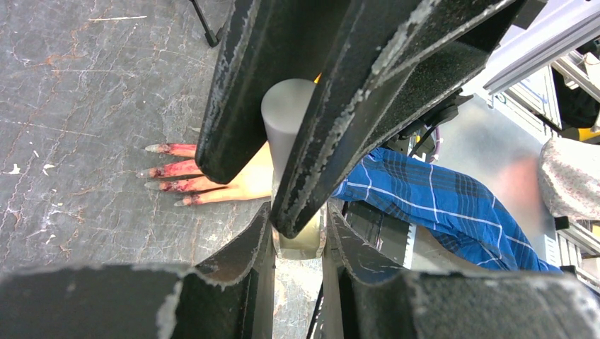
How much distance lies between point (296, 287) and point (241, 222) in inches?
4.08

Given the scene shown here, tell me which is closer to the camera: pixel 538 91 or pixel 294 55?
pixel 294 55

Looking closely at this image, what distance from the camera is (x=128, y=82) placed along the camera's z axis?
37.5cm

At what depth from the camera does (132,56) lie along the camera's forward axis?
0.39 meters

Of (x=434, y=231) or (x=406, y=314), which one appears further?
(x=434, y=231)

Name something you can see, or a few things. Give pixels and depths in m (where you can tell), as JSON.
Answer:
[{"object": "bottle", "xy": [300, 243]}, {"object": "nails", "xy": [154, 148], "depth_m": 0.352}]

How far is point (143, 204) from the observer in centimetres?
33.4

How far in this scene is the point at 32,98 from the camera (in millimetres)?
324

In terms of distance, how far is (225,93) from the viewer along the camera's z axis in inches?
2.37

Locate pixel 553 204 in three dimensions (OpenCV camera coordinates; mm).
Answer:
(543, 75, 662)

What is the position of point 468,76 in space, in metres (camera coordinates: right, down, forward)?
(0.047, -0.027, 0.087)

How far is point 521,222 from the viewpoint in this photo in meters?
0.63

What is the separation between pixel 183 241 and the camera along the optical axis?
339 millimetres

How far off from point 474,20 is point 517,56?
763 mm

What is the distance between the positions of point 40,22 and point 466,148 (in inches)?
28.28

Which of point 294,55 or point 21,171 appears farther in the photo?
point 21,171

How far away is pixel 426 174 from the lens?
0.48 meters

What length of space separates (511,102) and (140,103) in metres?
0.88
